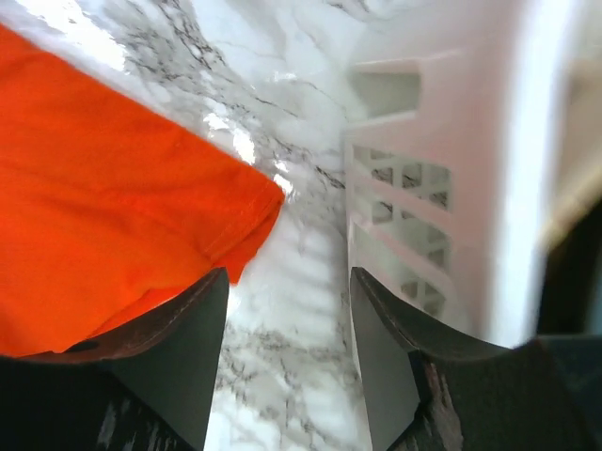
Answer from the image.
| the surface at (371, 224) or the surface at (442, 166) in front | the surface at (442, 166) |
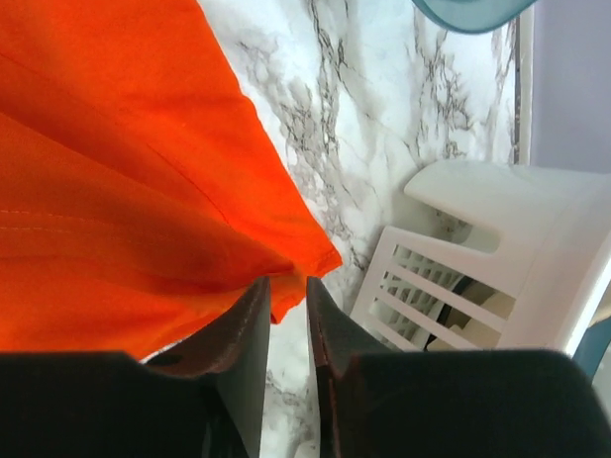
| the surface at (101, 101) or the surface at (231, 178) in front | the surface at (101, 101) |
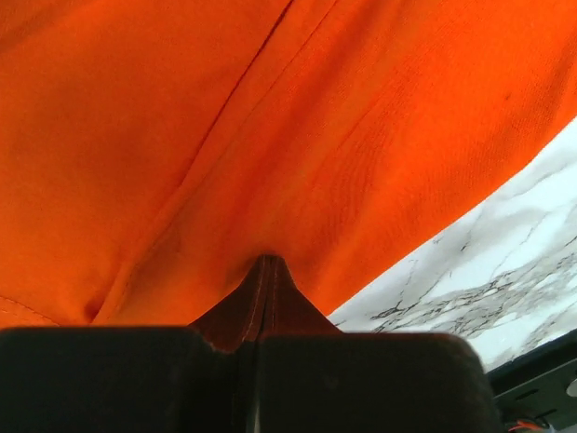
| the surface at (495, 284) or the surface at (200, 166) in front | the surface at (200, 166) |
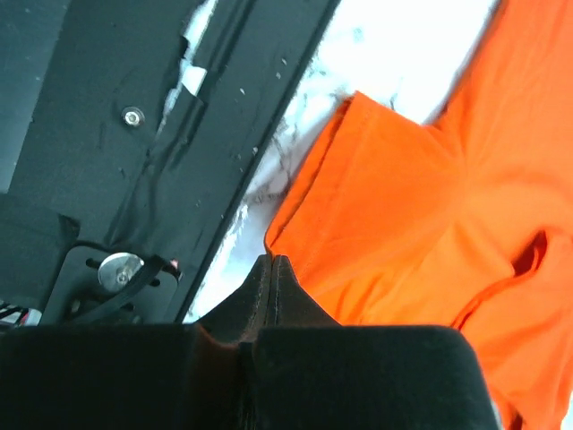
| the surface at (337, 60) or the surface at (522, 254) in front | the surface at (337, 60) |
